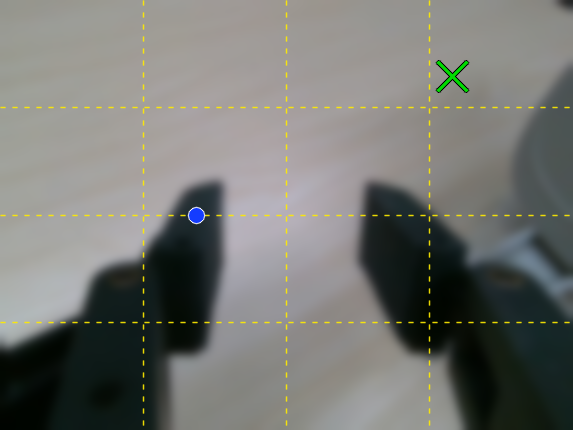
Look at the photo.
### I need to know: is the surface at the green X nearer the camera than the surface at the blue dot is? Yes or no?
No.

